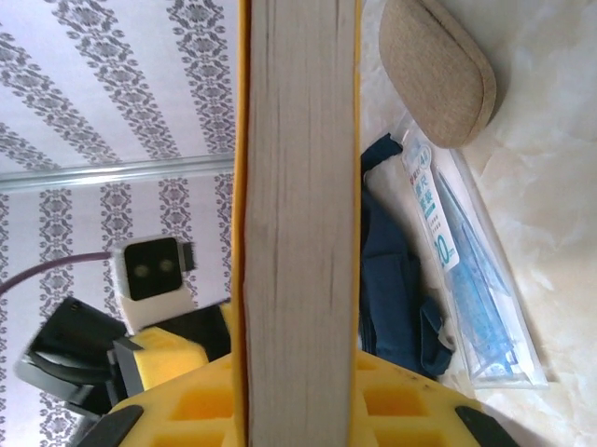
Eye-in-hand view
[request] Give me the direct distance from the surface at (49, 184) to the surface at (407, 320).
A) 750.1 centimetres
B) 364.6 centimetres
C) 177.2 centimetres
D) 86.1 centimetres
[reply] D) 86.1 centimetres
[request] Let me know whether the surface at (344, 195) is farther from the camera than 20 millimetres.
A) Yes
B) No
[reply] A) Yes
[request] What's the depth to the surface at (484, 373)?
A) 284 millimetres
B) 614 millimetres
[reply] A) 284 millimetres
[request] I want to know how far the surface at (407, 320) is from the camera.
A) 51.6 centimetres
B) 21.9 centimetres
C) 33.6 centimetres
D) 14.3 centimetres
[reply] C) 33.6 centimetres
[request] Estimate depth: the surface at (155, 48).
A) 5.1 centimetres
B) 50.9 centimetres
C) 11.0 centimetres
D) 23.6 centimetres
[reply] B) 50.9 centimetres
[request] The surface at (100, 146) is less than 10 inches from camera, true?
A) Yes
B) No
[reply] B) No
